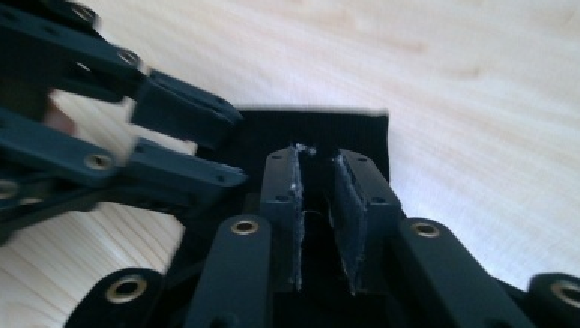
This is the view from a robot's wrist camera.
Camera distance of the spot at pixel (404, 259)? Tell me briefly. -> Roughly 65 mm.
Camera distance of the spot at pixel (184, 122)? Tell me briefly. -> Roughly 137 mm.
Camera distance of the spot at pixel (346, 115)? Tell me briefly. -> Roughly 161 mm.
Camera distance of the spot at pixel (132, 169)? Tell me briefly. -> Roughly 98 mm.
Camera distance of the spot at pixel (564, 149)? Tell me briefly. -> Roughly 150 mm.
